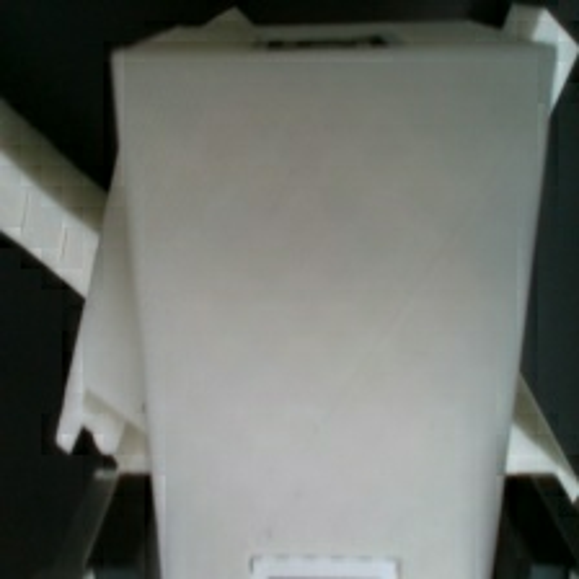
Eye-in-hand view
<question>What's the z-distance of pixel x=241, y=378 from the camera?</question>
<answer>Maybe 2.6 inches.</answer>
